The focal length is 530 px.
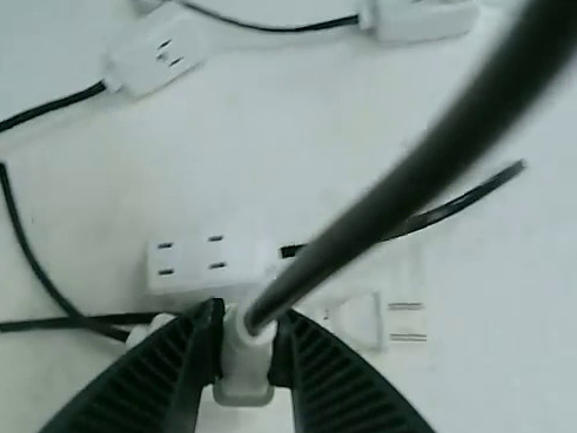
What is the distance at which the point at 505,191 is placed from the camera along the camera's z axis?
0.762ft

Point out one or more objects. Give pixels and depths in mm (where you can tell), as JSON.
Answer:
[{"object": "loose two-prong plug", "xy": [375, 316], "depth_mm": 216}, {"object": "outlet socket", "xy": [205, 263]}]

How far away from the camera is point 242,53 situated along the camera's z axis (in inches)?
10.91

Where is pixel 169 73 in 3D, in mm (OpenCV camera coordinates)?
(-60, -72, 268)

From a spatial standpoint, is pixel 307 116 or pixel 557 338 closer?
pixel 557 338

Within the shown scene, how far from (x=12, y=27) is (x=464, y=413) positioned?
1.001 feet

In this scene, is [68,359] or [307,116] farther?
[307,116]

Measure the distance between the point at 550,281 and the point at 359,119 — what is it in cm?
10.6

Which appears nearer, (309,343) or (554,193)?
(309,343)

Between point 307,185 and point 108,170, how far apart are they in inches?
3.84

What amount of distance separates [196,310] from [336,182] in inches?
5.09

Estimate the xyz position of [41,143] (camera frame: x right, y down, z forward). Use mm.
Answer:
(-126, -37, 267)

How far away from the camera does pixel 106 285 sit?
0.762ft

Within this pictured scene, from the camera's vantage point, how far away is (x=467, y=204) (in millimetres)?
228

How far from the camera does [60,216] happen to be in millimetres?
249

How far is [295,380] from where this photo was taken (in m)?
0.10

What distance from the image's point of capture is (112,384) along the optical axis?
0.10 meters

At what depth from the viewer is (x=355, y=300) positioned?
0.720 ft
